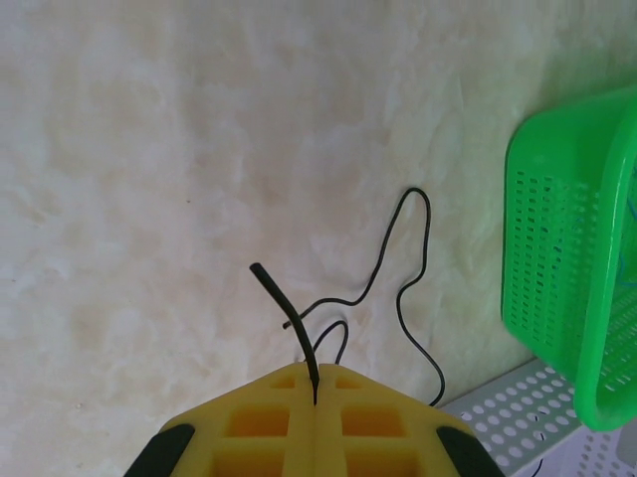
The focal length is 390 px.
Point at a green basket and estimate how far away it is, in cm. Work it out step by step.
Location: (557, 249)
Edge pixels: (568, 102), (568, 380)
Size in the image = 380 - 102 = 278 px
Actual size ~ 19.6 cm
Depth = focal length * actual size / size in the image = 390 * 19.6 / 278 = 27.5 cm
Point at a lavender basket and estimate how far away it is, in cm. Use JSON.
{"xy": [508, 407], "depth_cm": 33.4}
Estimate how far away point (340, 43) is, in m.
0.210
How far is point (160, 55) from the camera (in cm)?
17.1
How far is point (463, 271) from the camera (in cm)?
31.2
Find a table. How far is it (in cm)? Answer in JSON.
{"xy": [150, 149], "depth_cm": 17.9}
